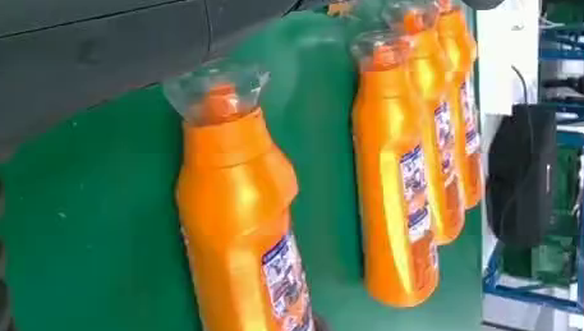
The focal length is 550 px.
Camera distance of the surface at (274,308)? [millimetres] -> 347
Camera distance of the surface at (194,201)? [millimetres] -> 324
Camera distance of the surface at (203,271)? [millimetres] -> 337
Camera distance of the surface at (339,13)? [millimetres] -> 461
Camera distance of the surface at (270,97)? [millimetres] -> 406
